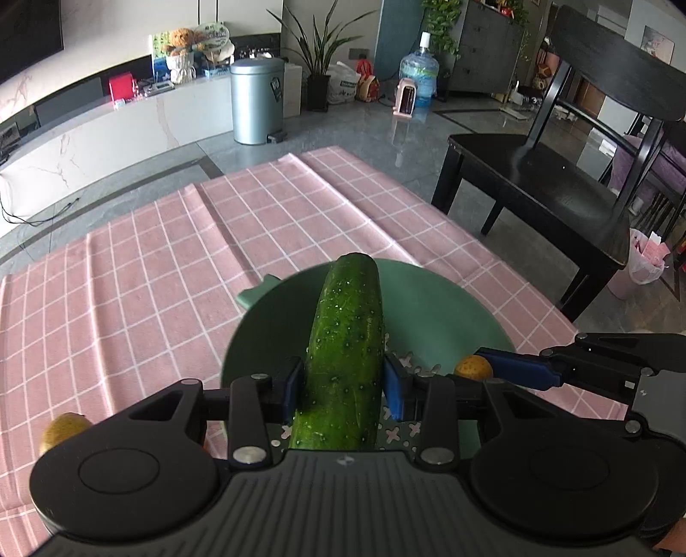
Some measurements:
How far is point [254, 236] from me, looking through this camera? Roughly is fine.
About 0.37 m.
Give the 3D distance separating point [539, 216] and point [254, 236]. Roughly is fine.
About 0.46 m.
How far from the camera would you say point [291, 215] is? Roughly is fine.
About 0.40 m.
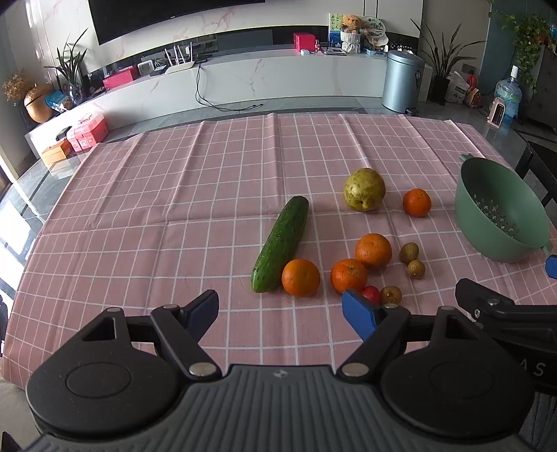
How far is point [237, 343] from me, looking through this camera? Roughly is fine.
About 0.27 m.
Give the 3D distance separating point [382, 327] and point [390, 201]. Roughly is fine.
About 0.35 m.
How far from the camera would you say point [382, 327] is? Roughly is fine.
About 0.08 m.
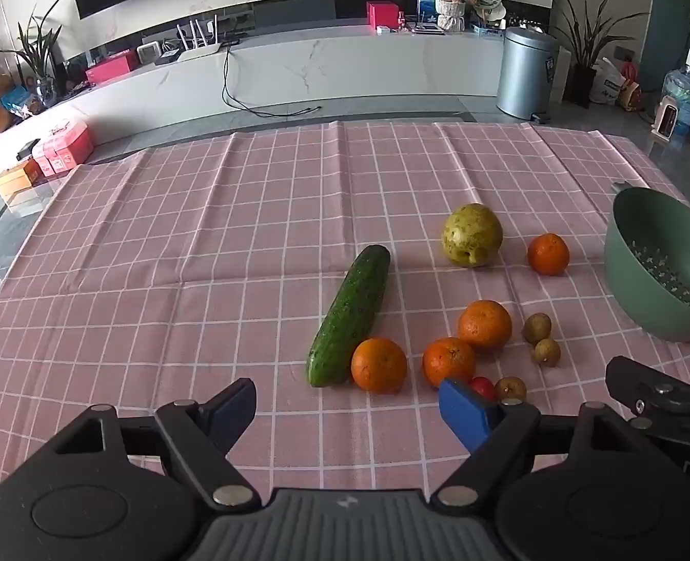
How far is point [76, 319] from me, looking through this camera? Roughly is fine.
About 0.37 m.
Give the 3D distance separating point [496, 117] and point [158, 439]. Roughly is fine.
About 1.76 m.
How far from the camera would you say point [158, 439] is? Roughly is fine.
About 0.09 m.
